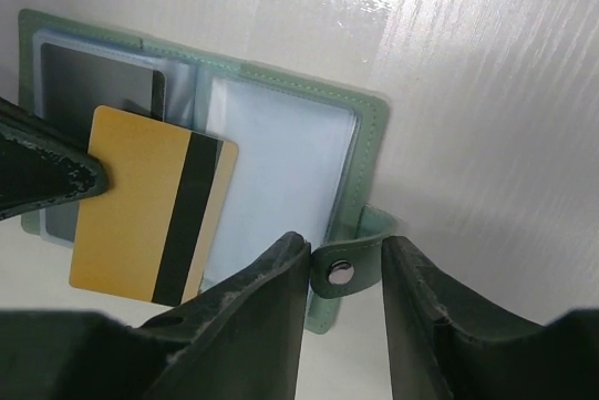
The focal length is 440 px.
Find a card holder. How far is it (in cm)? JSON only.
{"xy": [306, 134], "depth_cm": 17.0}
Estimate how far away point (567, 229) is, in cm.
15.9
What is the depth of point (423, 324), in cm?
7.3
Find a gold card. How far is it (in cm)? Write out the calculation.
Location: (146, 232)
Edge pixels: (93, 197), (215, 229)
Apparent size = √((215 − 93)² + (229 − 197)²) = 126 px
Actual size ≈ 4.9 cm
Distance = focal length × actual size / apparent size = 440 × 4.9 / 126 = 17.1 cm
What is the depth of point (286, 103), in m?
0.169
